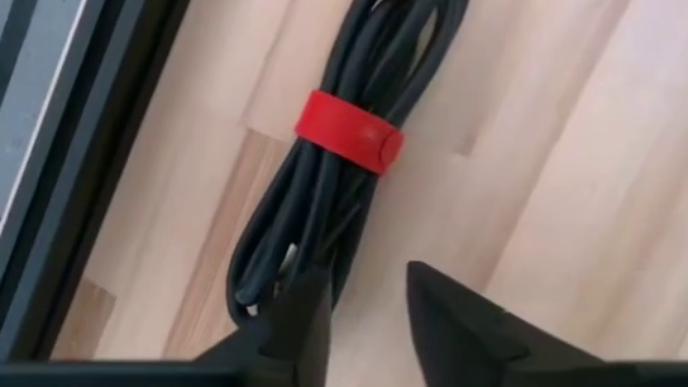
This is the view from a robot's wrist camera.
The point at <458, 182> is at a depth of 12cm.
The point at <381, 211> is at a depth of 13cm.
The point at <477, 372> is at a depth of 7cm.
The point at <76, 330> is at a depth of 14cm.
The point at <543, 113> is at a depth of 12cm.
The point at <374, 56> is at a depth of 11cm.
